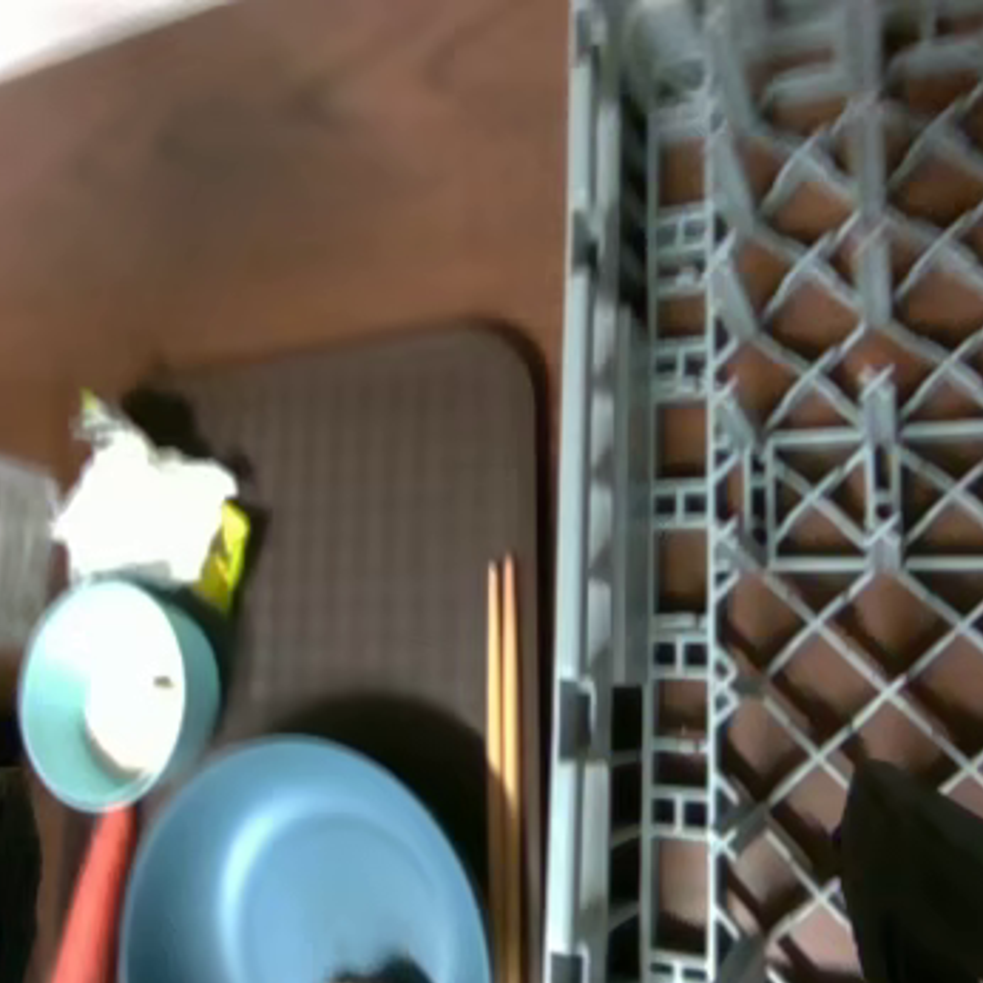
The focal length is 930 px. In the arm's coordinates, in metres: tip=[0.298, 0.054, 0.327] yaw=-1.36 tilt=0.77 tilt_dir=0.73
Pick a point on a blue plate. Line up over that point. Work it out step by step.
Blue plate: at (299, 890)
Where the gripper would land: (796, 750)
Error right in the picture ≈ -0.248 m
Error up in the picture ≈ -0.076 m
Picture right, in the arm's axes = (cos(yaw), sin(yaw)) = (cos(-1.36), sin(-1.36)) = (0.209, -0.978)
Picture up, in the arm's axes = (-sin(yaw), cos(yaw)) = (0.978, 0.209)
Move = error right × picture right + error up × picture up = -0.248 × (0.209, -0.978) + (-0.076) × (0.978, 0.209) = (-0.126, 0.227) m
Target = tip + move = (0.298, 0.054) + (-0.126, 0.227) = (0.172, 0.281) m
Length of the move = √((-0.126)² + 0.227²) = 0.260 m
Already lined up (within 0.02 m)? 0.260 ≥ 0.02, so no
